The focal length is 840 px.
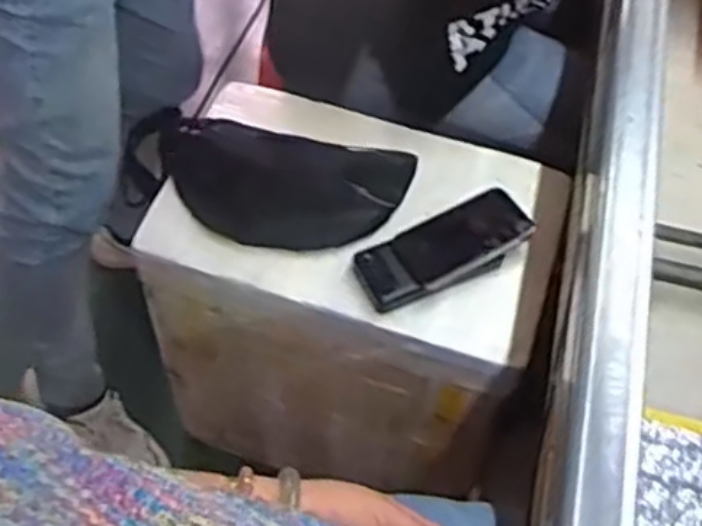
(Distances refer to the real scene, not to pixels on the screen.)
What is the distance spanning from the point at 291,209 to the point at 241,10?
4.322ft

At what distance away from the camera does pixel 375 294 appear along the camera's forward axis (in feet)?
2.941

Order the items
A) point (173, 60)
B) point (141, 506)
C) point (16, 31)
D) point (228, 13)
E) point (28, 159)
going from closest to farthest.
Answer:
point (141, 506)
point (16, 31)
point (28, 159)
point (173, 60)
point (228, 13)

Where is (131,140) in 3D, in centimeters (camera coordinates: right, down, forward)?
(-27.6, -15.5, 105.9)

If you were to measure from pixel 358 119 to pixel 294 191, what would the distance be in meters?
0.205

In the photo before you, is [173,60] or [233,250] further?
[173,60]

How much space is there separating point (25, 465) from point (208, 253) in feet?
2.142

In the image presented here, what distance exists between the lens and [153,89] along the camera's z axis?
1.169m

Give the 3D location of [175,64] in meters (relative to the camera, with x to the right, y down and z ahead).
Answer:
(-0.243, -0.274, 1.165)

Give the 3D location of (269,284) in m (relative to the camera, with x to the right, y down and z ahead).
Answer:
(-0.090, 0.023, 0.935)

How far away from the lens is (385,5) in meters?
1.019

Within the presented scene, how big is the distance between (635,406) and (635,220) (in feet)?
0.561

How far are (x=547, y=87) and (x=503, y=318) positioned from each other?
0.352m

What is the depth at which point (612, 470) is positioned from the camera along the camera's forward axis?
0.578 m

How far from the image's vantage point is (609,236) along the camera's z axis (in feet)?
2.301

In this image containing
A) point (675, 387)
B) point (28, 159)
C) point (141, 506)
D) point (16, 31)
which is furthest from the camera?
point (28, 159)

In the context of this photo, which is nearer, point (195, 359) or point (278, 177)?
point (278, 177)

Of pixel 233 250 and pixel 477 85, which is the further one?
pixel 477 85

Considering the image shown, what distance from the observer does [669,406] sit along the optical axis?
730 mm

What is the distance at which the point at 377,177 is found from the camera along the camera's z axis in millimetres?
956

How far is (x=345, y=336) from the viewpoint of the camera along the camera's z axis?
0.948 m

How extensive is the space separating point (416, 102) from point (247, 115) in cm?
22.0

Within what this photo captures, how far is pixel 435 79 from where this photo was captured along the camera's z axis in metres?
1.065
